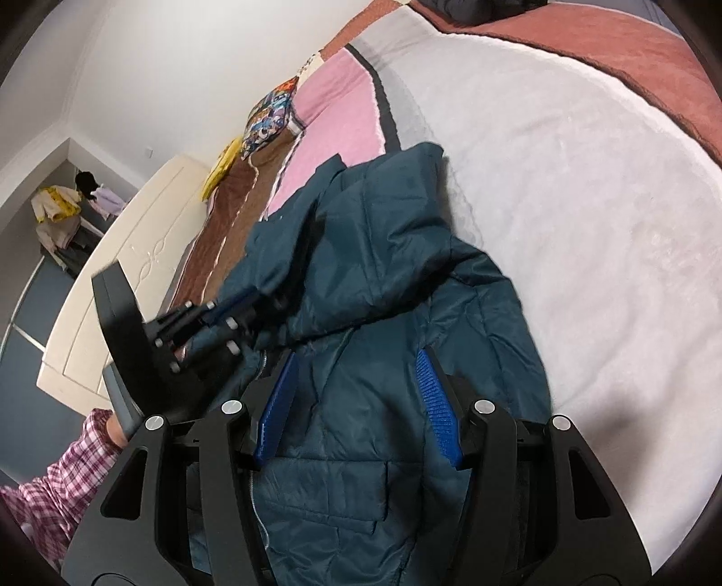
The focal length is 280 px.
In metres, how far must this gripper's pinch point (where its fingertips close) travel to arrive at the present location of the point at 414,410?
0.060

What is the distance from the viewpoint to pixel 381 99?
0.534 meters

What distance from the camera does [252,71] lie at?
3.645 ft

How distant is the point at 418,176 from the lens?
22.8cm

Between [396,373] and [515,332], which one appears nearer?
[515,332]

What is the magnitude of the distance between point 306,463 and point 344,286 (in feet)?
0.499

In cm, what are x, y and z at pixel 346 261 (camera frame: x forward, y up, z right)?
(23.8, 2.3, -0.9)

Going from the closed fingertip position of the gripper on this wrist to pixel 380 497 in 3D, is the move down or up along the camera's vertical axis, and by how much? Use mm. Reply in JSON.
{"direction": "down", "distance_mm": 97}

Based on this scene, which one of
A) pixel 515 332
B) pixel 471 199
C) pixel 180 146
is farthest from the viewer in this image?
pixel 180 146

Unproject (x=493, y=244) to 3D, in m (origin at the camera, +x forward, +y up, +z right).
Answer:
(0.197, 0.035, 0.109)

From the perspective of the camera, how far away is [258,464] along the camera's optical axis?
0.061 meters

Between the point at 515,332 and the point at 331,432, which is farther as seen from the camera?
the point at 331,432

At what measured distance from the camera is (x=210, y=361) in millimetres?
154

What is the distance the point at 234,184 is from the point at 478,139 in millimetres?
1314

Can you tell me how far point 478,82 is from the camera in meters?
0.302

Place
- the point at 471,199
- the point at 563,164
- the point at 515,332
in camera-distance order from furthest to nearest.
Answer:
1. the point at 471,199
2. the point at 563,164
3. the point at 515,332

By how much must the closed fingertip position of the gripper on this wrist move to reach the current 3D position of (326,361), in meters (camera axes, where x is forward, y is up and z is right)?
(0.098, -0.026, -0.027)

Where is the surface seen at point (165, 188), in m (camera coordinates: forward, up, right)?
(1.318, 0.620, -1.189)

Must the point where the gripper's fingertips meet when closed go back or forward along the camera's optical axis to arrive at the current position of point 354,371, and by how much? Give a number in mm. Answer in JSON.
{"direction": "forward", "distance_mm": 72}

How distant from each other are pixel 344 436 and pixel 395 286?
0.381 feet

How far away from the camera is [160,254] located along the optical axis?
3.866ft

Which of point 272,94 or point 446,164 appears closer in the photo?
point 446,164

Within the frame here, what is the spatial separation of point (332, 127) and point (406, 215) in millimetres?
606

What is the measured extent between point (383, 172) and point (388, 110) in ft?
1.003

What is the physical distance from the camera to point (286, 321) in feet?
0.860

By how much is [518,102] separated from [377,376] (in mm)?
337

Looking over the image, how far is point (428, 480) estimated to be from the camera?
0.128 m
